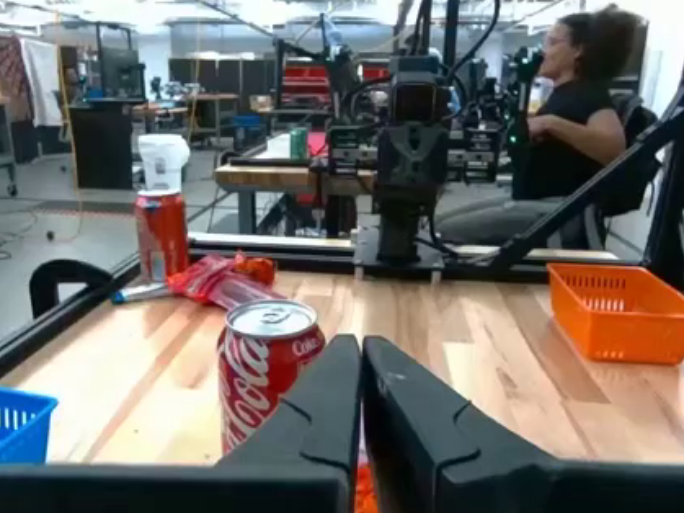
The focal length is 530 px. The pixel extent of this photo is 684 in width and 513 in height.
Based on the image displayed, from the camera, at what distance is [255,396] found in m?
0.292

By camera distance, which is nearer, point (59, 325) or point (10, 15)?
point (59, 325)

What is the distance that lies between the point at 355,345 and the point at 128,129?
19.170ft

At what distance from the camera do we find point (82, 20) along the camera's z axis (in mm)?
4745

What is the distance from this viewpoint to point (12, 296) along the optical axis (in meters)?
2.935

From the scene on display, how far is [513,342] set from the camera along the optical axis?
0.575 m

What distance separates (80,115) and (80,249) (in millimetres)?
2170

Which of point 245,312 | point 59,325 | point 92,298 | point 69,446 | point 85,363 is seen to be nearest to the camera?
point 245,312

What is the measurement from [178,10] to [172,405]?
5227 millimetres

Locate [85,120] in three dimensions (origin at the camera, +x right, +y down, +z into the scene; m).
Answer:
(-2.614, -1.389, 5.276)

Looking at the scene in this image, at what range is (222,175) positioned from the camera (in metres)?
1.802

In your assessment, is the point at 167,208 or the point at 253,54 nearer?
the point at 167,208

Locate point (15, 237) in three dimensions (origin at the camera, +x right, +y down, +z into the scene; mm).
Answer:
(-2531, -146, 3955)

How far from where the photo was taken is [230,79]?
5195mm

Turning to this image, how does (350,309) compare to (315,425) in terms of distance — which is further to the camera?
(350,309)

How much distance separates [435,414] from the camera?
71mm

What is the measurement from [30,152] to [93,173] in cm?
75.7

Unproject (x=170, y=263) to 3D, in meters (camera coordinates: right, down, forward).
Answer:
(-0.229, 0.010, 0.693)

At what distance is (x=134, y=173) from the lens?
5.528 meters

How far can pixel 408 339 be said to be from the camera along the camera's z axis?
1.888 feet

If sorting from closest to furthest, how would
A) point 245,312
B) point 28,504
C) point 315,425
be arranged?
point 28,504, point 315,425, point 245,312

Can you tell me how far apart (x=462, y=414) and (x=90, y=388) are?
45.9 centimetres

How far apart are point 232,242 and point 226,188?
101.3 cm
